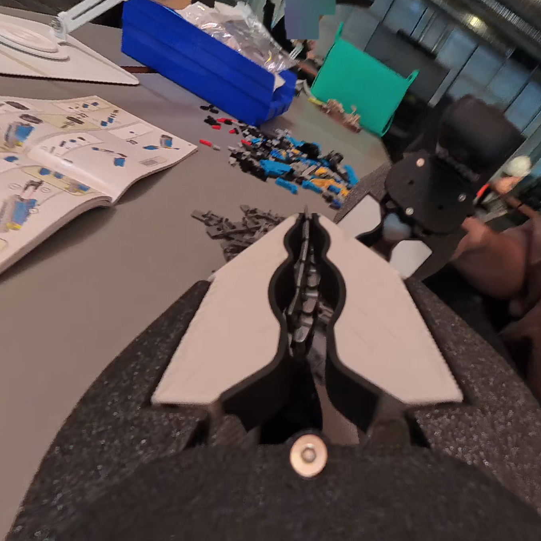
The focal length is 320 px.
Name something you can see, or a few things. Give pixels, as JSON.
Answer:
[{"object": "grey link chain", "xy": [305, 295]}]

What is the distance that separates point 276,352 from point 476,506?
0.143 feet

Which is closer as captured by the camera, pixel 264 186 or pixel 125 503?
pixel 125 503

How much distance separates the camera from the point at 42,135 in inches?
10.65

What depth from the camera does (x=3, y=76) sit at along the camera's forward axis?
34.2 centimetres

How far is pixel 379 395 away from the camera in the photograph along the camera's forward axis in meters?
0.065

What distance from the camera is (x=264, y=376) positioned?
0.231ft

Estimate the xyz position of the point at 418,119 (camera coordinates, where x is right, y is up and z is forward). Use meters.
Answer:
(1.504, 1.528, 2.965)

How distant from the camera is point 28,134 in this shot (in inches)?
10.50

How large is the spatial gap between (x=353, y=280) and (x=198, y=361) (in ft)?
0.154

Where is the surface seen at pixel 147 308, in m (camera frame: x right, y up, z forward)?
(-0.071, -0.022, 0.209)

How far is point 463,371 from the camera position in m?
0.066

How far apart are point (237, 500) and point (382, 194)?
0.243 m

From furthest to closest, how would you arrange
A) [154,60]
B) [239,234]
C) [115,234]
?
[154,60]
[239,234]
[115,234]

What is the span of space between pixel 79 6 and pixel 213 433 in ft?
1.941

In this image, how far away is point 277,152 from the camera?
1.744 feet

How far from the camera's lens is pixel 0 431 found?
142 millimetres

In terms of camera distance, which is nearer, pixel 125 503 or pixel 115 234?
pixel 125 503
